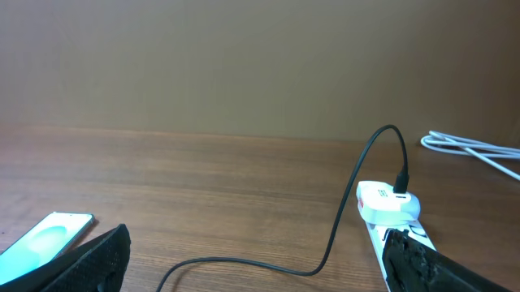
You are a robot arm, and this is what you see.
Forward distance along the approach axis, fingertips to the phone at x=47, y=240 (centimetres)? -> approximately 17.4 centimetres
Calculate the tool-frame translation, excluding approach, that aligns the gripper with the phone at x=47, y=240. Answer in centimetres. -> left 26.3 centimetres, then down 17.3 centimetres
